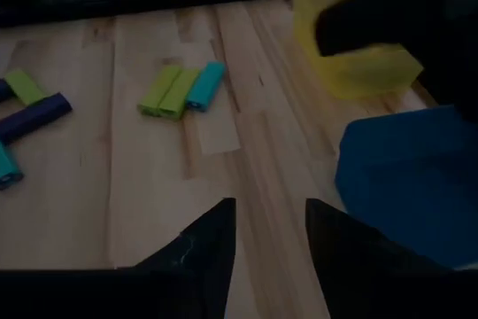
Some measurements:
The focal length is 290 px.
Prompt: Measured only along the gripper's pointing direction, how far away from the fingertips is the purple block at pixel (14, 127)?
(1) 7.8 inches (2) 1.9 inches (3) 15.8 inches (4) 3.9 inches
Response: (1) 7.8 inches

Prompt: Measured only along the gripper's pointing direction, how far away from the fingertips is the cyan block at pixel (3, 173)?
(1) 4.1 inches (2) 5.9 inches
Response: (2) 5.9 inches

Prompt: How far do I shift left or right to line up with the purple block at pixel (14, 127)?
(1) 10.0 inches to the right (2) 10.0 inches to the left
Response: (2) 10.0 inches to the left

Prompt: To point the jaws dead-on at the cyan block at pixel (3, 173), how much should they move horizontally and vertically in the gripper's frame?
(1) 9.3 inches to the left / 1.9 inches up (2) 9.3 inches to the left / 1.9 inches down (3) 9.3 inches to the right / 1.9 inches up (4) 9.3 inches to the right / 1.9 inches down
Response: (2) 9.3 inches to the left / 1.9 inches down

